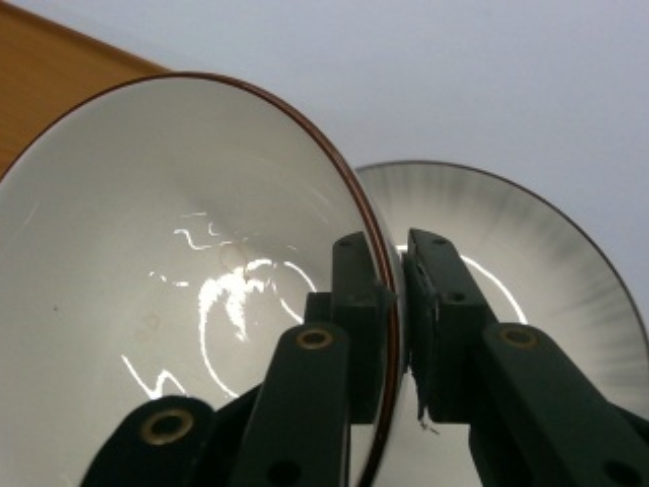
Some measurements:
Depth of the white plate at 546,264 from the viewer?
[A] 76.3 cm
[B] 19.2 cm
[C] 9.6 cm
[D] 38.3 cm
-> B
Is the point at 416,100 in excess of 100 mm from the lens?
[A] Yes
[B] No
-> A
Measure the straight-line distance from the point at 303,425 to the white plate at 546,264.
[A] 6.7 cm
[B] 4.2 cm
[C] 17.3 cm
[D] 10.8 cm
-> C
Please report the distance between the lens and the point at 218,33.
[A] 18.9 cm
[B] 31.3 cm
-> B
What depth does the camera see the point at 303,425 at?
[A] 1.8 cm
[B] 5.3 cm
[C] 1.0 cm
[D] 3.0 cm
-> B
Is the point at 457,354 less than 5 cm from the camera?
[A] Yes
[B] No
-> B
